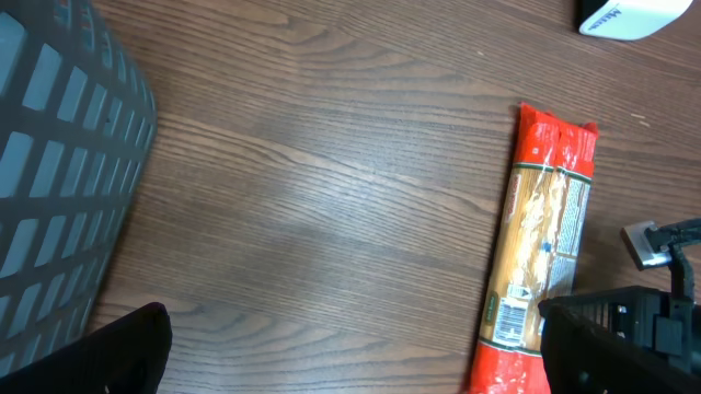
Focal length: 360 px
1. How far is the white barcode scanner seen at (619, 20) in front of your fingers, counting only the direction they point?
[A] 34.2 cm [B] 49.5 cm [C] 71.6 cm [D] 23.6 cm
[A] 34.2 cm
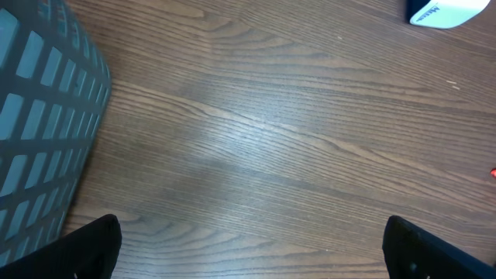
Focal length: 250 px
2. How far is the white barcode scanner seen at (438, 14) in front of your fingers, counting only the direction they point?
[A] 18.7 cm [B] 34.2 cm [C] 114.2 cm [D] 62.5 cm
[B] 34.2 cm
